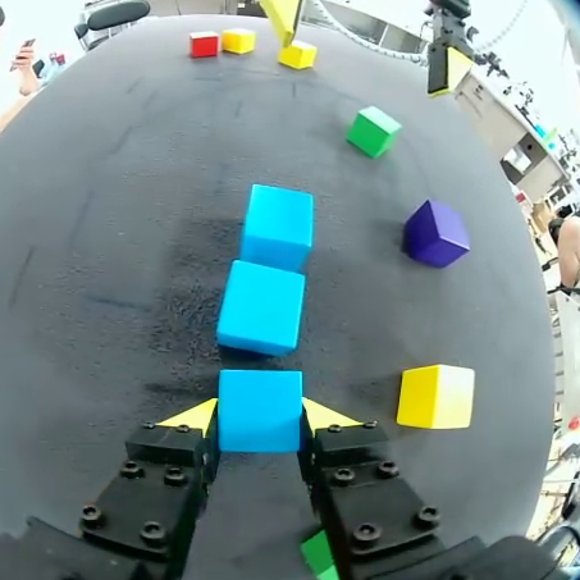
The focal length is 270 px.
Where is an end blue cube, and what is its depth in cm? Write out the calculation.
Pixel: (278, 229)
Endpoints: (245, 223), (312, 234)
Size in the image = sqrt((312 - 245)^2 + (234 - 223)^2) = 68 px
Real size ≈ 3.0 cm
Distance from the camera = focal length * real size / size in the image = 270 * 3.0 / 68 = 11.9 cm
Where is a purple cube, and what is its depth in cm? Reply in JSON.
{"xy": [438, 242], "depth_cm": 13.3}
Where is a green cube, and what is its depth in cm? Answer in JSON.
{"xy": [375, 131], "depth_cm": 16.2}
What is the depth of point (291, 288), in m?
0.107
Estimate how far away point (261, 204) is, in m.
0.117
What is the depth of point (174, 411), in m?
0.112
